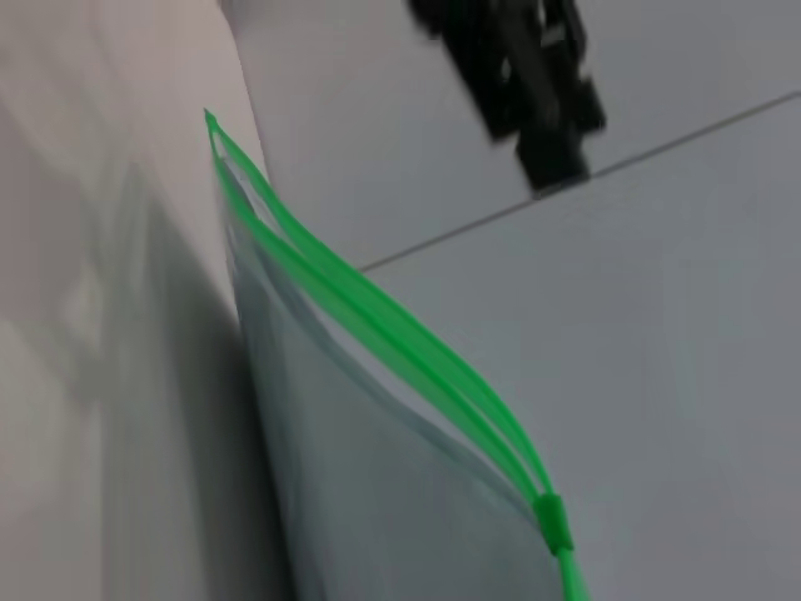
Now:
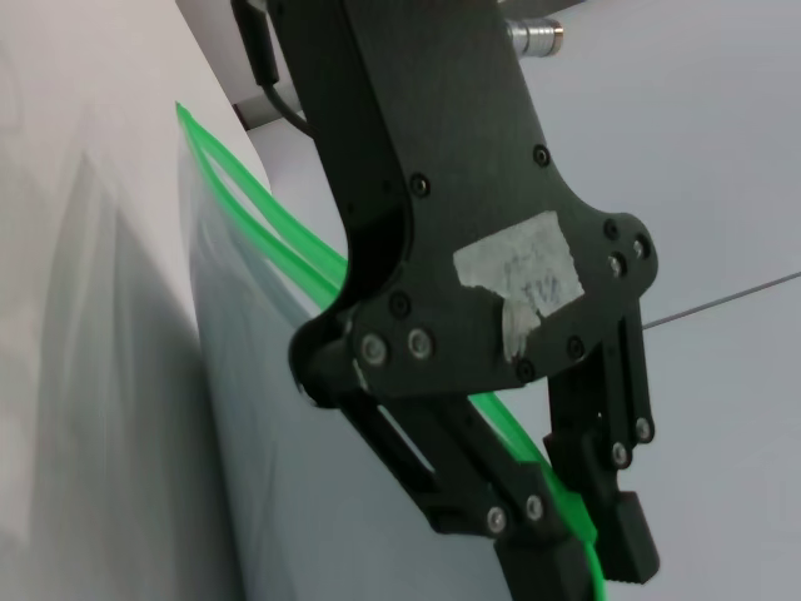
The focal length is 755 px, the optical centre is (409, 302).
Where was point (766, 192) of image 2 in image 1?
[747, 18]
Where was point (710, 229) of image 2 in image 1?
[690, 59]
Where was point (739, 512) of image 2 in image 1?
[713, 329]
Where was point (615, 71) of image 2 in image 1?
out of view
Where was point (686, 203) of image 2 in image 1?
[666, 34]
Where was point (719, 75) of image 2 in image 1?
out of view
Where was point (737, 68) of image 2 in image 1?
out of view
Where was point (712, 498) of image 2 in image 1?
[687, 318]
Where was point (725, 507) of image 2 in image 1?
[699, 325]
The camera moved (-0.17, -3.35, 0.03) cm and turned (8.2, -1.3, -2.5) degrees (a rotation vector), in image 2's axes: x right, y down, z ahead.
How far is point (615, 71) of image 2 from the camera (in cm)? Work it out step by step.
Same point in image 1: out of view, so can't triangulate
Depth ~ 75.6 cm
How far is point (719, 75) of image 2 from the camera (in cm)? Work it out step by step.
Same point in image 1: out of view, so can't triangulate
Depth ~ 72.1 cm
